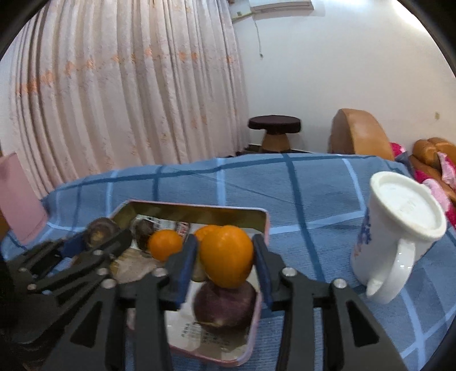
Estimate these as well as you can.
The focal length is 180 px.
the smooth orange fruit @ 227,247 breadth - 33 mm
real distance the dark round fruit @ 219,308 to the smooth orange fruit @ 227,247 - 43 mm
the smooth orange fruit @ 227,247 depth (from camera) - 97 mm
